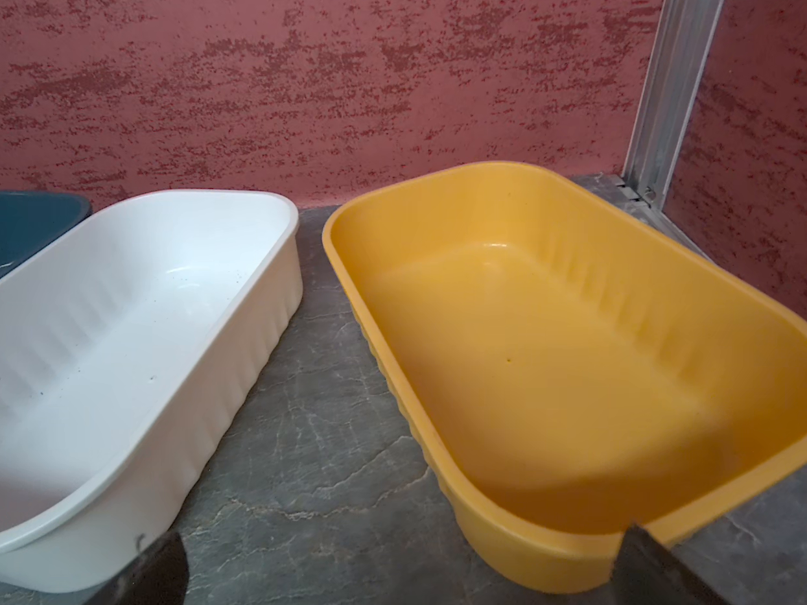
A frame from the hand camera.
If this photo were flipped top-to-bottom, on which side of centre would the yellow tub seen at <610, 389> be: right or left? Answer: right
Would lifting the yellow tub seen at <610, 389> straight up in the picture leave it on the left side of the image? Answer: no
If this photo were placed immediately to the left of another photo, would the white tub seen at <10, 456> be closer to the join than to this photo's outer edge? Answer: no
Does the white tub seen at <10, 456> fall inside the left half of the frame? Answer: yes
